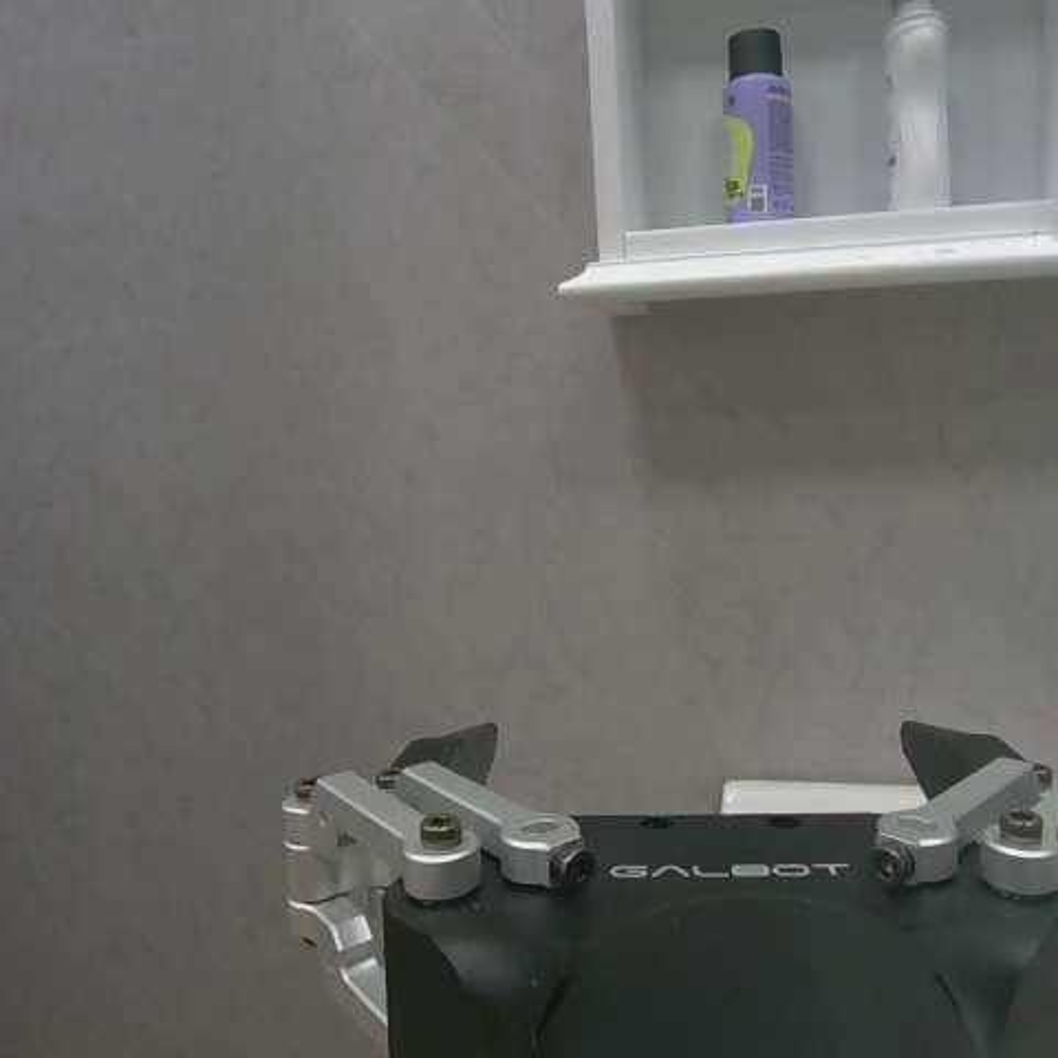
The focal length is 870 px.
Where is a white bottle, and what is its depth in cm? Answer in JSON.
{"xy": [913, 45], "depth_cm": 52.6}
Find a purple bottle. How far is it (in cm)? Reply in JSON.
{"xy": [757, 93], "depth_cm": 54.1}
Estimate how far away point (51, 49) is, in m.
0.699
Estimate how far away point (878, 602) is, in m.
0.652
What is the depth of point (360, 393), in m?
0.703
